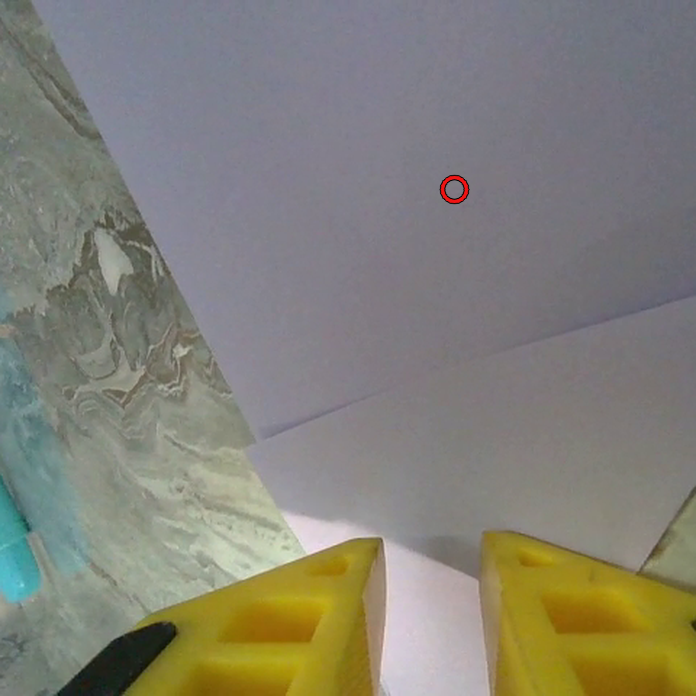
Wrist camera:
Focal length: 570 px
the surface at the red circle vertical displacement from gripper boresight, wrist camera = Up 59 mm
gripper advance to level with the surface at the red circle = 10 mm
